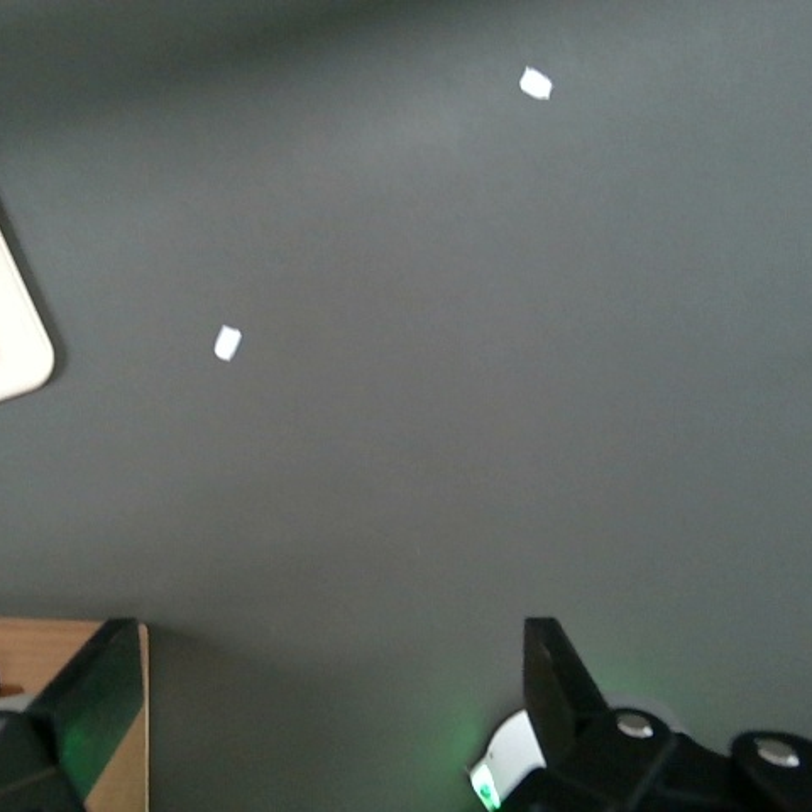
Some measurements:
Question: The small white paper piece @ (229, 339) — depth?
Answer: 0.634 m.

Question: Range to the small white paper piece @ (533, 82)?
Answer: 0.603 m.

